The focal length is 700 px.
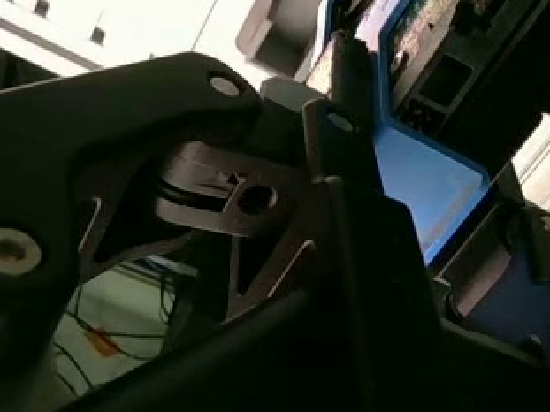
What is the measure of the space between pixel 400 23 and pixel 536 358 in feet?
0.280

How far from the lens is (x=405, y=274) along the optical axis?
0.292ft

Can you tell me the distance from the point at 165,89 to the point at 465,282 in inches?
2.60

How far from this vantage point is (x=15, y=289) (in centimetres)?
7.1

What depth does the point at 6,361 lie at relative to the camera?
2.92 inches

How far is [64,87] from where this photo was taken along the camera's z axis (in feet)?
0.321

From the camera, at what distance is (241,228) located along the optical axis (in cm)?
11.4

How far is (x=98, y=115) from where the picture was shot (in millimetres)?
96

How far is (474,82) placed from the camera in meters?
0.127

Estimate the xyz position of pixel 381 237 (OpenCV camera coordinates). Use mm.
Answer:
(14, 4, 93)

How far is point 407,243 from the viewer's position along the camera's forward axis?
94 millimetres

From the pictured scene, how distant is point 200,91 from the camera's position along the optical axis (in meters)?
0.108

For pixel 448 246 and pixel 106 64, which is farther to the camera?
pixel 106 64

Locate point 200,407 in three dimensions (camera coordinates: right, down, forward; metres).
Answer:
(-0.007, 0.019, 0.070)

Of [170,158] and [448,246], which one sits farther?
[448,246]

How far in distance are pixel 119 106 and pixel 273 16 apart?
371 millimetres

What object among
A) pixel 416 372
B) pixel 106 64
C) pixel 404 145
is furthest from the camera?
pixel 106 64

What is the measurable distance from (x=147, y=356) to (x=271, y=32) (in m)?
1.280

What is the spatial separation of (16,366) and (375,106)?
0.269 ft

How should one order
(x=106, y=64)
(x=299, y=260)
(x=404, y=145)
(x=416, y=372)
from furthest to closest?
(x=106, y=64)
(x=404, y=145)
(x=299, y=260)
(x=416, y=372)

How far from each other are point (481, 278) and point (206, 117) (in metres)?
0.060

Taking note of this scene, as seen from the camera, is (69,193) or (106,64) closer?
(69,193)

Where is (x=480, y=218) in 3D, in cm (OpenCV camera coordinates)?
(4.1, 0.2, 13.6)
